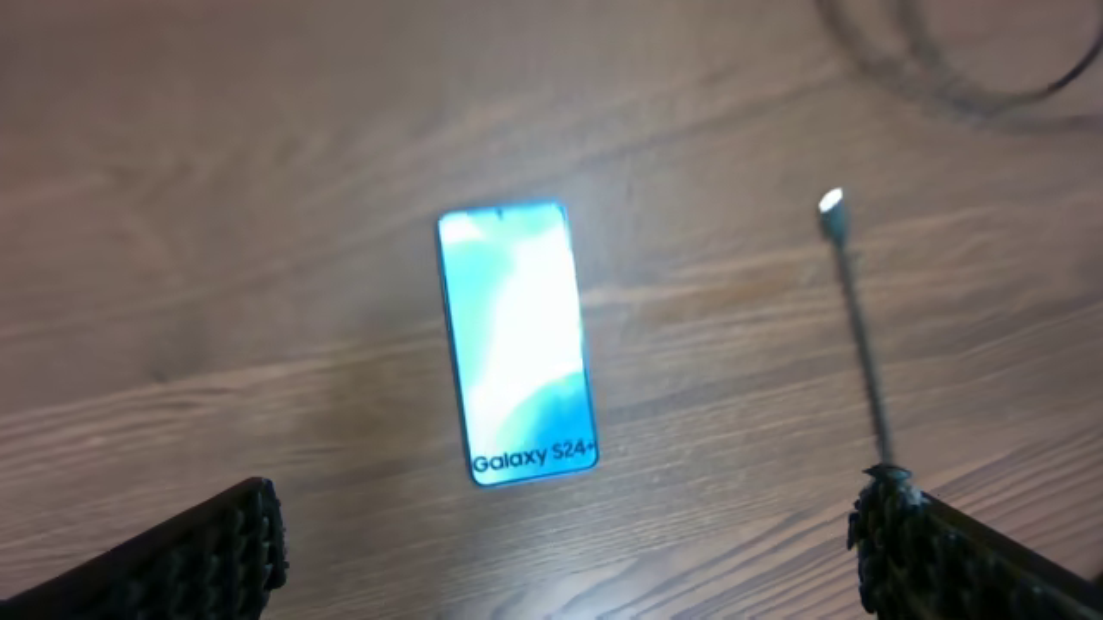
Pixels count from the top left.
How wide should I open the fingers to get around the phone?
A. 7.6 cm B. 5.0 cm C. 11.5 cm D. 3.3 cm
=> A
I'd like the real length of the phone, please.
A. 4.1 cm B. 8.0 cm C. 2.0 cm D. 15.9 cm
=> D
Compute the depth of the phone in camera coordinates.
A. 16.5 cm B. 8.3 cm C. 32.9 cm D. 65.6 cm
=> C
